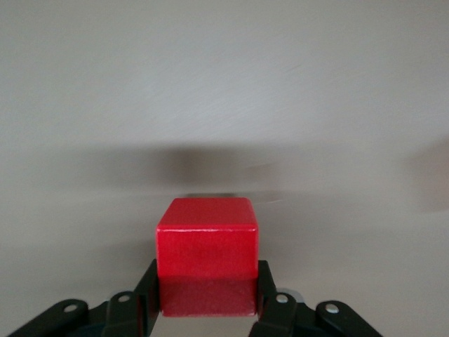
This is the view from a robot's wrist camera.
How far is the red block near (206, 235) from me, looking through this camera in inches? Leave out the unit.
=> 5.3
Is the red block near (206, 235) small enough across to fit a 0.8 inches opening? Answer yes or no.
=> no
